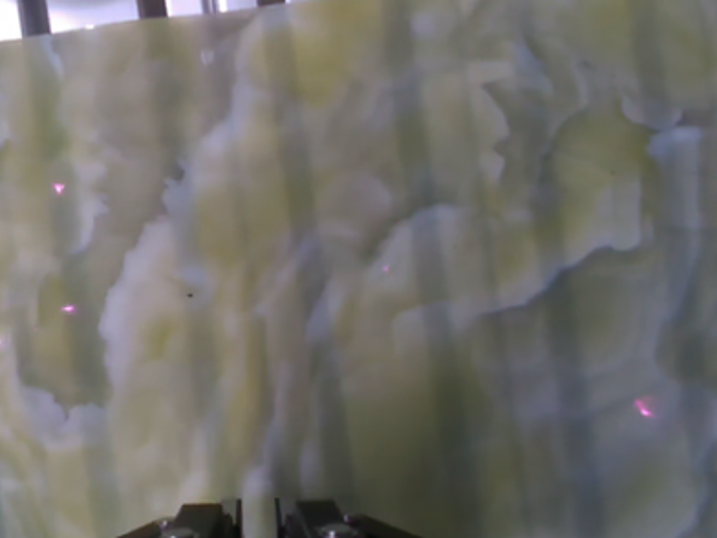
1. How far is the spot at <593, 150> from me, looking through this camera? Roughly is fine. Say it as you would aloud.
eleven inches
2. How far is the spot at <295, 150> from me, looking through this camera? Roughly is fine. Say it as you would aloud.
eleven inches
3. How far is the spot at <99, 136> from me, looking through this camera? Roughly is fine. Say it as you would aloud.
eleven inches
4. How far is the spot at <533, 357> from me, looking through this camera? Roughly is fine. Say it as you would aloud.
eleven inches
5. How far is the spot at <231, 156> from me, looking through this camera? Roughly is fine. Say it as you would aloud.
eleven inches
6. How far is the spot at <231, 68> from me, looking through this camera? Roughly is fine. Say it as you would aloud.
eleven inches
